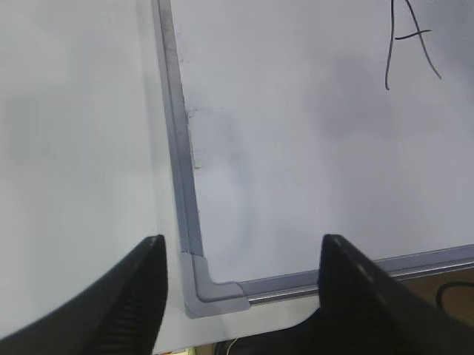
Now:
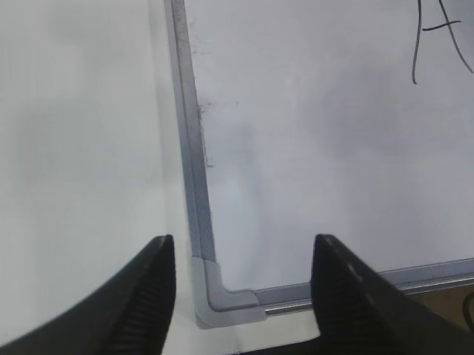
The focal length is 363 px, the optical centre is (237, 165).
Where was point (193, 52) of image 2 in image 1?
[181, 61]
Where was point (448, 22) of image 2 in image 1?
[419, 31]
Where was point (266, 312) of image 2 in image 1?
[250, 302]
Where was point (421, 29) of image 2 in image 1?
[394, 38]
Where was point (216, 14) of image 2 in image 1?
[202, 24]
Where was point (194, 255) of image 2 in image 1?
[183, 251]
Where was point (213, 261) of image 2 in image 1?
[201, 256]
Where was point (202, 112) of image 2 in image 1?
[189, 117]
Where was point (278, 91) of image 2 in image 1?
[260, 97]
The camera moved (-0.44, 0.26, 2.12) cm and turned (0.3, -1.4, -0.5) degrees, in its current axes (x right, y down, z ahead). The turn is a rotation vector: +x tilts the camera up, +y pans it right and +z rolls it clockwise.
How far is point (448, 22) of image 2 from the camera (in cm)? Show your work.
Same point in image 1: (419, 31)
Lens distortion: small
Corrected for the turn = (419, 31) rotated by (-0.3, 1.4, 0.5) degrees = (431, 33)
Shift in x = 431 - 448 = -17 px
Pixels from centre = 431 - 237 = 194 px
Depth = (focal length × move right - pixels from centre × move ahead) / shift = (363 × (-0.44) - 194 × 2.12) / (-17) = (-159.72 - 411.28) / (-17) = -571 / (-17) = 33.6 cm
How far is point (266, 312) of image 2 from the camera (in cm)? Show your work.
Same point in image 1: (250, 302)
Lens distortion: small
Corrected for the turn = (250, 302) rotated by (-0.3, 1.4, 0.5) degrees = (258, 304)
Shift in x = 258 - 266 = -8 px, too small to triangulate
Estimated depth ≈ 25.7 cm
